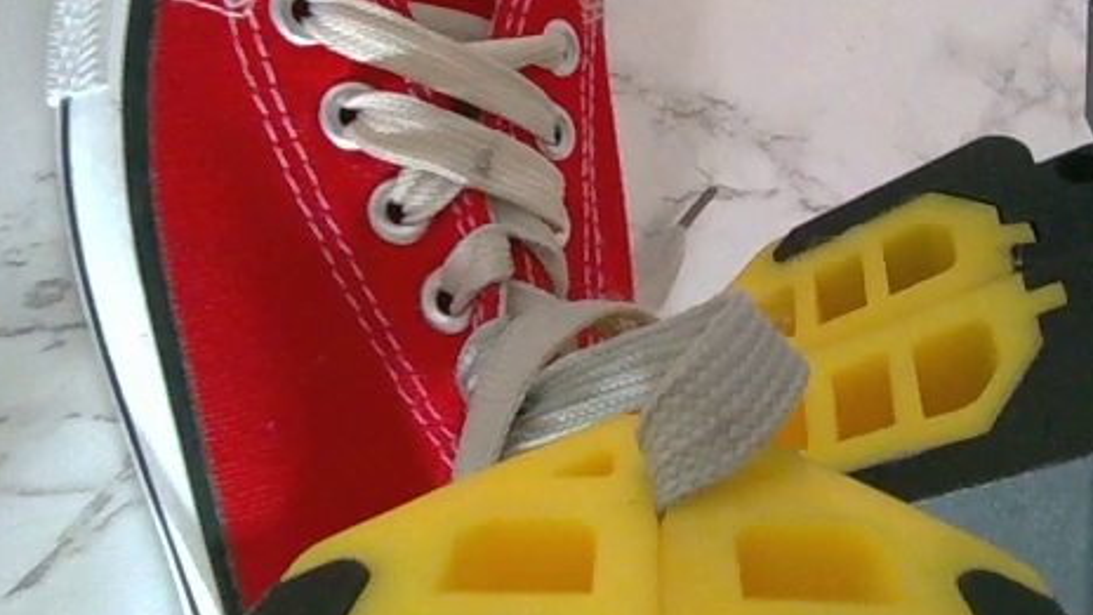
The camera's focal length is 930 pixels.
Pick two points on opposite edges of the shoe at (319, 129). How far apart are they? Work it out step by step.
Physical size: about 8.8 cm
Edges: (62, 169), (609, 85)
Apparent size = sqrt((609 - 62)^2 + (169 - 85)^2) = 553 px
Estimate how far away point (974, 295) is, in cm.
11.0
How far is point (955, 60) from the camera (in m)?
0.357
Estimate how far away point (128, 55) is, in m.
0.122
